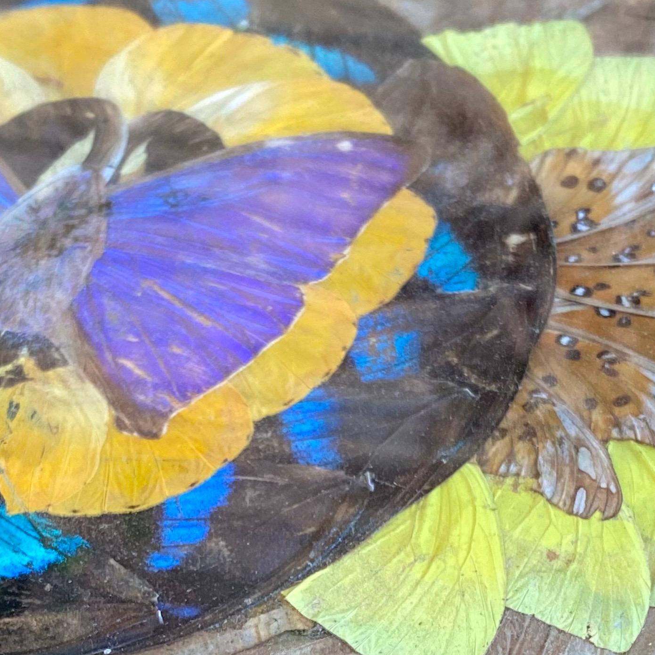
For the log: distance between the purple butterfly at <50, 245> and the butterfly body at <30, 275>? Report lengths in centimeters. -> Roughly 0.7 cm in a straight line.
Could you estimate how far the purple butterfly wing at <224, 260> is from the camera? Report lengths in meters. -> Looks like 0.255 m.
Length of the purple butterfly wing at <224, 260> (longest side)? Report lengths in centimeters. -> I make the purple butterfly wing at <224, 260> about 5.3 cm.
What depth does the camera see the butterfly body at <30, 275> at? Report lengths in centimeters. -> The butterfly body at <30, 275> sits about 25.4 cm away.
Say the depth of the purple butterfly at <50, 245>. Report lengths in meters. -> Roughly 0.258 m from the viewpoint.
